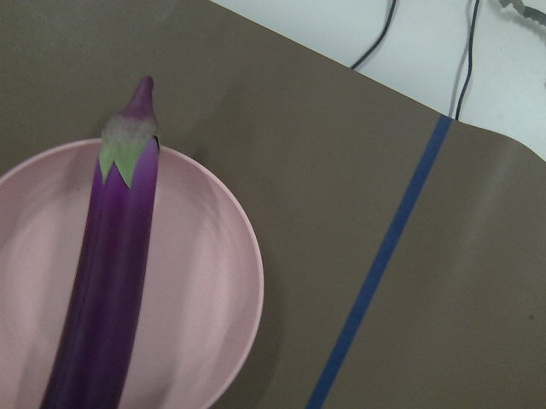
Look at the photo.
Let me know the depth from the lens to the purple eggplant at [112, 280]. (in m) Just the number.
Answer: 0.22
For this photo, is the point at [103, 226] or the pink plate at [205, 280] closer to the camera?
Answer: point at [103, 226]
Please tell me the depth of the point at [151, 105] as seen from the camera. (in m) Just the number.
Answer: 0.24
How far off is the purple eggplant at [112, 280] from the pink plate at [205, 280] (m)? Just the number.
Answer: 0.07
